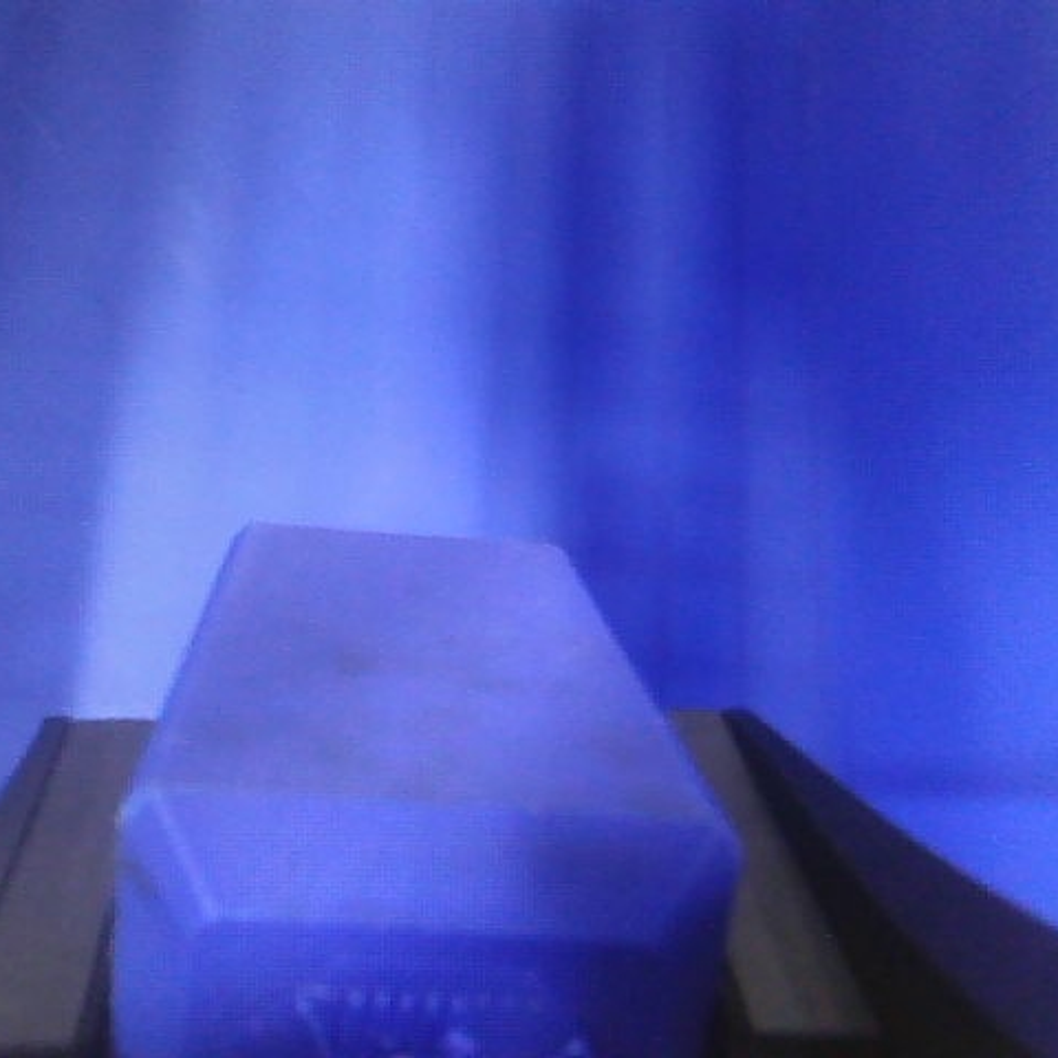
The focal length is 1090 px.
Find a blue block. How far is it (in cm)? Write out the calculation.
Location: (419, 825)
Opposite edges: (131, 792), (702, 792)
Size in the image = 702 - 131 = 571 px
Actual size ≈ 3.9 cm
Depth = focal length · actual size / size in the image = 1090 · 3.9 / 571 = 7.4 cm
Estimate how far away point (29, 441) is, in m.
0.36
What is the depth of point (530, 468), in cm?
37.7
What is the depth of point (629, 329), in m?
0.40
